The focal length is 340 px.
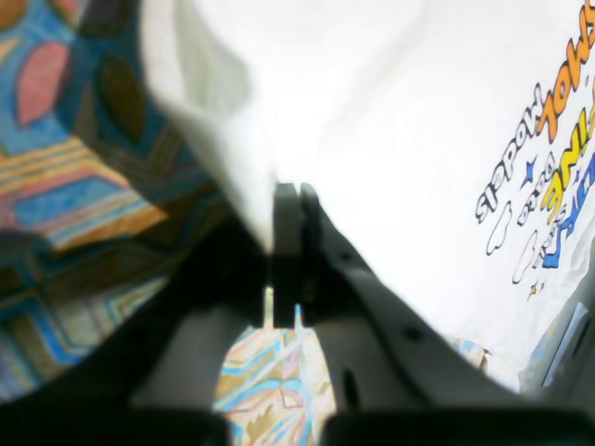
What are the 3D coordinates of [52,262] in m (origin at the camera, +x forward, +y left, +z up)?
(0.075, 0.056, -0.009)

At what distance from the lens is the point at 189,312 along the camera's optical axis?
0.223 ft

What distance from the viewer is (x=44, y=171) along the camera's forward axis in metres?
0.070

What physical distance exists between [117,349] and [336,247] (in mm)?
56

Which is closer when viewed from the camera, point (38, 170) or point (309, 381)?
point (38, 170)

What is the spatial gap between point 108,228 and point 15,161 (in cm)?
2.3

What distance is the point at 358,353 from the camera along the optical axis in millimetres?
74

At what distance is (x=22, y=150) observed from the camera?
66 mm

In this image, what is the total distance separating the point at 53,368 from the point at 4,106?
0.062 meters

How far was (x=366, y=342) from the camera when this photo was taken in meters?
0.070

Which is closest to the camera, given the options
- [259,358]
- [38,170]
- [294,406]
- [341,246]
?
[38,170]

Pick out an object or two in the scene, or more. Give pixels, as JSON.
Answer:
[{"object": "fabric", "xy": [408, 124]}]

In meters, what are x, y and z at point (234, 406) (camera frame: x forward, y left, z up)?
(0.127, 0.024, -0.071)

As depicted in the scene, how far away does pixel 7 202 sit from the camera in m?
0.067

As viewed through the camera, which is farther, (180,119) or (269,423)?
(269,423)

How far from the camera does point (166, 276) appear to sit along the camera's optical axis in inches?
3.68

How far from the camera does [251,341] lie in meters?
0.123
